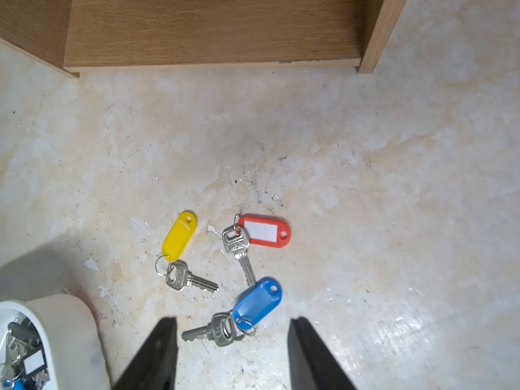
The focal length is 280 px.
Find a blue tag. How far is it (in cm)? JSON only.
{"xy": [263, 297], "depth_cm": 23.6}
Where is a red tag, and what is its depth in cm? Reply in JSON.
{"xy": [268, 231], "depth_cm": 24.0}
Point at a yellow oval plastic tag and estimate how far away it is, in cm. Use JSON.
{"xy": [184, 227], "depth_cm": 26.4}
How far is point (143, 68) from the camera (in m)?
0.27
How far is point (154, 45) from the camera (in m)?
0.27
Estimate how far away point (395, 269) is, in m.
0.21
